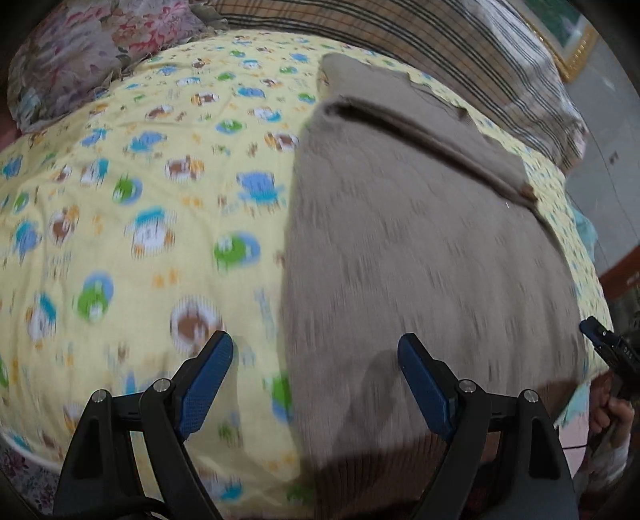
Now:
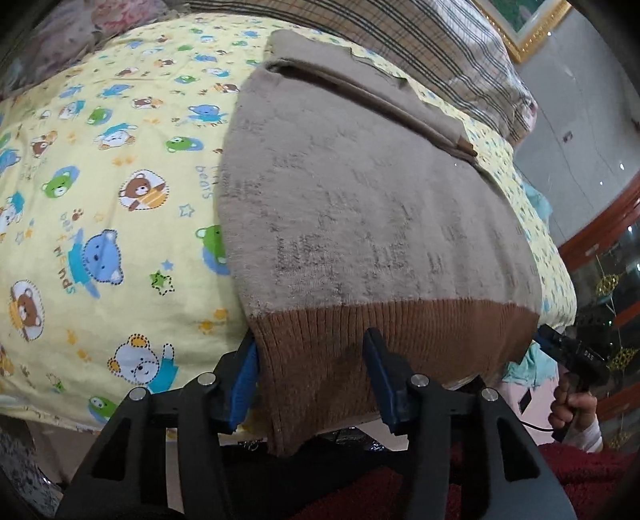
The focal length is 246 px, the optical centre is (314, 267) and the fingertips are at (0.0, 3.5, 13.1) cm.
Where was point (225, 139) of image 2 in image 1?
[286, 237]
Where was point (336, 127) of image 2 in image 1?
[408, 199]
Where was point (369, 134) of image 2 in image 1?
[440, 202]
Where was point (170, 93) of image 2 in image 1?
[212, 150]
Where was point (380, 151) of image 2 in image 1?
[453, 231]
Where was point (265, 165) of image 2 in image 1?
[336, 284]
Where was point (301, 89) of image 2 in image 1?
[365, 140]
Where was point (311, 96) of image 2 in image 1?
[376, 149]
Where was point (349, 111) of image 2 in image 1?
[417, 168]
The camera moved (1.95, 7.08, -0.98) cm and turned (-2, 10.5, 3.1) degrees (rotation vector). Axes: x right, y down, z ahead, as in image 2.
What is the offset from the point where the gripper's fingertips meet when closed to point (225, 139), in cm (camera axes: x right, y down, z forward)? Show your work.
Same point in image 1: (286, 237)
Lens distortion: too large to triangulate
Depth ≈ 15.5 cm
Right of the camera ≈ -6.6 cm
Down from the camera ≈ -9.5 cm
Offset = (right, down, depth) − fingertips = (-6.6, -9.5, 15.5) − (0.0, 3.5, 13.1) = (-6.6, -13.0, 2.4) cm
Between the fingers? no
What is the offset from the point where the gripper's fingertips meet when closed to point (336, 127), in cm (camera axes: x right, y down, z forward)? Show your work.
Same point in image 1: (408, 199)
Lens distortion: too large to triangulate
Depth ≈ 21.4 cm
Right of the camera ≈ 2.1 cm
Down from the camera ≈ -13.8 cm
Offset = (right, down, depth) − fingertips = (2.1, -13.8, 21.4) − (0.0, 3.5, 13.1) = (2.1, -17.3, 8.3) cm
Between the fingers? no
